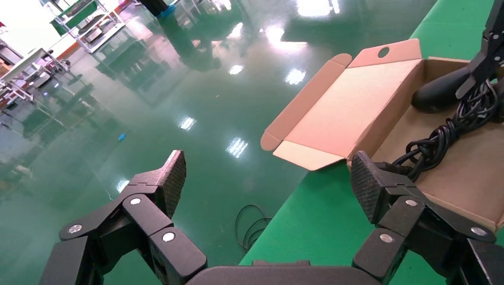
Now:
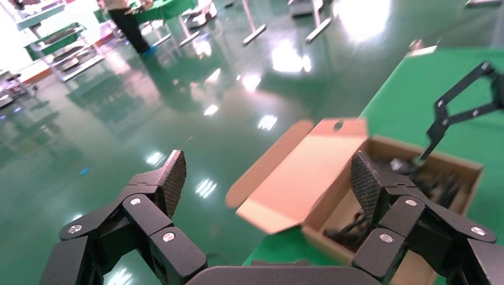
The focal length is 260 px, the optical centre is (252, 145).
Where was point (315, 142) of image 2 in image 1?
[357, 74]
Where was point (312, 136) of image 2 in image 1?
[352, 69]
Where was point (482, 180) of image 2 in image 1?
out of view
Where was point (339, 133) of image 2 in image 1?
[385, 60]
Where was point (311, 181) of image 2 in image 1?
[355, 115]
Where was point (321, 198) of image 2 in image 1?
[367, 131]
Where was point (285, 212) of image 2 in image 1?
[327, 150]
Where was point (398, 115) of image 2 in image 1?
[459, 32]
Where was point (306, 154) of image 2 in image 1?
[347, 87]
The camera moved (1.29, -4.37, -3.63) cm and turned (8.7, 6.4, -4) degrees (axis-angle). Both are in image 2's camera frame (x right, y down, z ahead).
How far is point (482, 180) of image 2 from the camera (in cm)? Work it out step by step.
Match in image 1: out of view, so can't triangulate
Estimated depth ~ 43.9 cm
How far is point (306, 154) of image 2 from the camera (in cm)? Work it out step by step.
Match in image 1: (347, 87)
Lens distortion: small
With the camera's turn undone = (347, 87) rotated by (-8.7, -6.4, 4) degrees = (316, 134)
Parallax in y = 134 - 154 = -20 px
Pixels from centre = 134 - 145 = -11 px
Depth = (focal length * move down - pixels from centre * move ahead) / parallax = (260 * (-4.37) - (-11) * (-3.63)) / (-20) = (-1136.2 - 39.93) / (-20) = -1176.13 / (-20) = 58.8 cm
